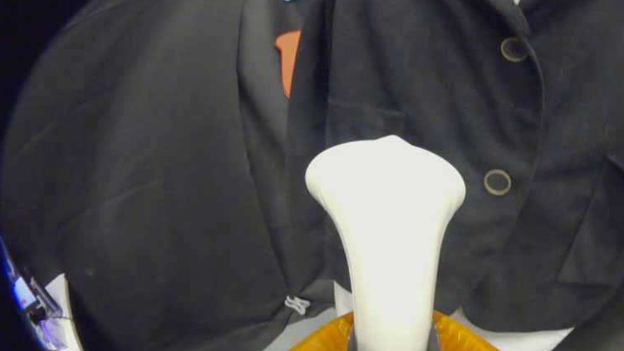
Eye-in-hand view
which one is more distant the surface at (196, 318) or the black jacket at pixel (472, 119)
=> the surface at (196, 318)
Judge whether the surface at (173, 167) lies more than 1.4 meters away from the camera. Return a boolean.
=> false
